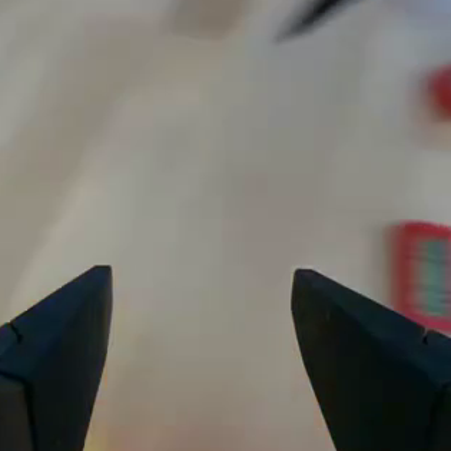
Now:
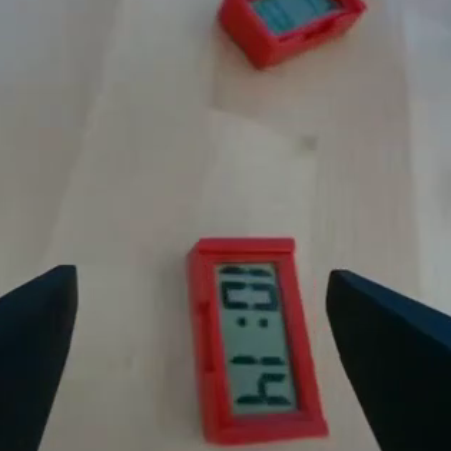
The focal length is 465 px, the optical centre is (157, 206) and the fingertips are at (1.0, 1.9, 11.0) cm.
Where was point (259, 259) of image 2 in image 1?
[435, 237]
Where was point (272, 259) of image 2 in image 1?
[443, 238]
